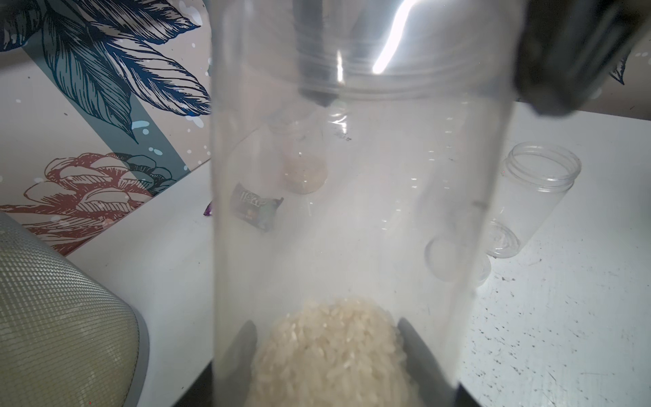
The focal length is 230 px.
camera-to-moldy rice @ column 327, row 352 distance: 6.8 cm.
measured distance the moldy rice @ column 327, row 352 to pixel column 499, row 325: 25.6 cm.
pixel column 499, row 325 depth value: 23.3 cm.
